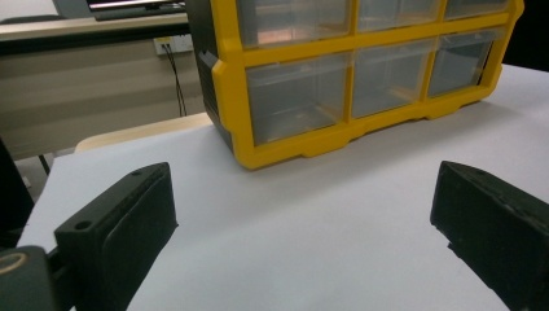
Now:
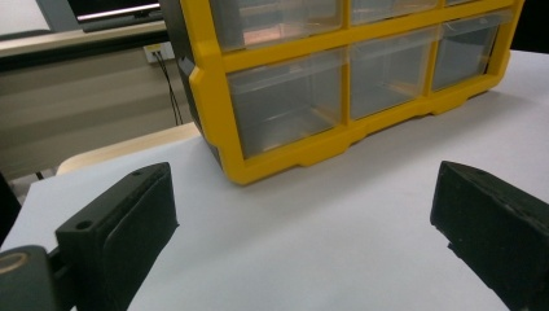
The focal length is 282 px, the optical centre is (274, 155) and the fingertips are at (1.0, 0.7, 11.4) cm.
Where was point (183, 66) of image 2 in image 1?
[205, 59]
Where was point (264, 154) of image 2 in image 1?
[272, 144]
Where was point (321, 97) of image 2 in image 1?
[326, 96]
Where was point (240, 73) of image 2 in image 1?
[257, 68]
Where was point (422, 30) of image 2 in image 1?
[422, 41]
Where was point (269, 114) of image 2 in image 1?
[279, 108]
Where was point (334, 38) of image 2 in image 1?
[341, 42]
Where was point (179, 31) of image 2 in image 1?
[203, 27]
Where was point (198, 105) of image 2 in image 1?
[218, 94]
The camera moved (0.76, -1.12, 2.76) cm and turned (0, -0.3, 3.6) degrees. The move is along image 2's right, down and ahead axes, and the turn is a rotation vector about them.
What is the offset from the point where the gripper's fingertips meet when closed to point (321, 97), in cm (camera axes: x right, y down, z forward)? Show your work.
In image 1: (326, 96)
Lens distortion: small
Without the rotation = (326, 96) rotated by (0, 0.3, -3.6) degrees = (324, 93)
Shift in y = 93 - 97 = -4 px, too small to triangulate
Depth by eye ~ 27.3 cm
Right of the camera = (x - centre x) * depth / focal length = (321 - 274) * 27.3 / 282 = 4.6 cm
Down from the camera = (y - centre y) * depth / focal length = (97 - 155) * 27.3 / 282 = -5.6 cm
Offset = (right, down, depth) - fingertips = (4.6, -5.6, 27.3) - (1.0, 0.7, 11.4) = (3.6, -6.3, 15.9) cm
Between the fingers? no
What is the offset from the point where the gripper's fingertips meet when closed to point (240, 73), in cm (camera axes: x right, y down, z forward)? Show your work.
In image 1: (257, 68)
Lens distortion: small
Without the rotation = (257, 68) rotated by (0, 0.3, -3.6) degrees = (253, 69)
Shift in x = 253 - 240 = 13 px
Pixels from centre = 253 - 274 = -21 px
Depth = (focal length * move right - pixels from centre * move ahead) / shift = (282 * 0.76 - (-21) * 2.76) / 13 = (214.32 - (-57.96)) / 13 = 272.28 / 13 = 20.9 cm
Right of the camera = (x - centre x) * depth / focal length = (240 - 274) * 20.9 / 282 = -2.5 cm
Down from the camera = (y - centre y) * depth / focal length = (73 - 155) * 20.9 / 282 = -6.1 cm
Offset = (right, down, depth) - fingertips = (-2.5, -6.1, 20.9) - (1.0, 0.7, 11.4) = (-3.5, -6.8, 9.5) cm
Between the fingers? no
